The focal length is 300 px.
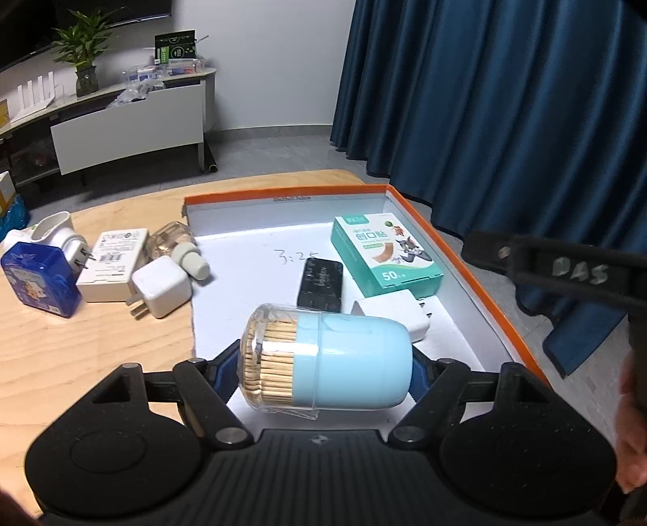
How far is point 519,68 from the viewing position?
1.886ft

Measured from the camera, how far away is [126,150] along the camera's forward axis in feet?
2.72

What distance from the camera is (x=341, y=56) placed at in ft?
4.18

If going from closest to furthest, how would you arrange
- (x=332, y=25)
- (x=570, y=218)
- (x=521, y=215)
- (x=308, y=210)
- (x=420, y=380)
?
(x=420, y=380), (x=308, y=210), (x=570, y=218), (x=521, y=215), (x=332, y=25)

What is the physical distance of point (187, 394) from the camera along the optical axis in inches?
3.01

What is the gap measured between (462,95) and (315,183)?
2.642 feet

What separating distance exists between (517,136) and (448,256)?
2.349ft

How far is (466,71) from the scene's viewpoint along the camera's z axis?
75.6 cm

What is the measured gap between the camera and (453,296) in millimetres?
248

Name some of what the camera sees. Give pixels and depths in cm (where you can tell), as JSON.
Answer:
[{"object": "white plug adapter", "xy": [56, 234]}, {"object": "orange-rimmed tray", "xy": [476, 305], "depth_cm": 22.4}, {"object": "toothpick holder", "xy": [327, 360], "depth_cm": 11.0}, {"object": "white labelled box", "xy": [113, 263], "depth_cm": 21.6}, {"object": "blue tin", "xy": [38, 279]}, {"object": "white charger cube", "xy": [161, 287], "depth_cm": 20.6}]

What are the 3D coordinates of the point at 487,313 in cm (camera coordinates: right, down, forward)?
(13.2, 2.9, 21.3)

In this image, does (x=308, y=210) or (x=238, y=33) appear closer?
(x=308, y=210)

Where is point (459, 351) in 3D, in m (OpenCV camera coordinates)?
(0.115, 0.061, 0.229)

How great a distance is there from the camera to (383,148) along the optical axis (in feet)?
3.95

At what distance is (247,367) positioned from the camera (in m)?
0.11

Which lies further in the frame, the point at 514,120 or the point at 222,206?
the point at 514,120

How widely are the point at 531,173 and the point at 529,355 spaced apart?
0.76 meters

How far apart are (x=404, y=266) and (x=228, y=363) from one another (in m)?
0.18
